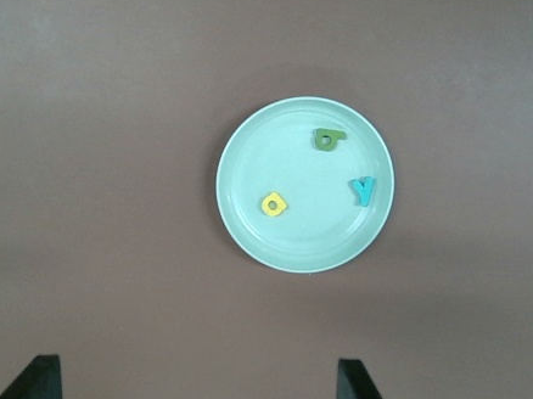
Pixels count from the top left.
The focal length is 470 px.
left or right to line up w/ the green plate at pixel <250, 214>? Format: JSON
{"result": "right"}
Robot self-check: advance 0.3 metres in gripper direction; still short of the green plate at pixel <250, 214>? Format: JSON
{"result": true}
